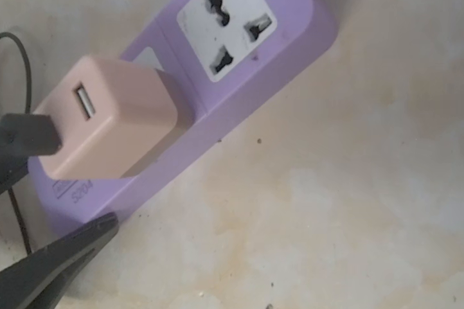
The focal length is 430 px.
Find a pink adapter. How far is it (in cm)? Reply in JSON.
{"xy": [114, 117], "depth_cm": 14.2}
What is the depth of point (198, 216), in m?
0.205
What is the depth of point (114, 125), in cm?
14.4
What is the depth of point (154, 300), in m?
0.217
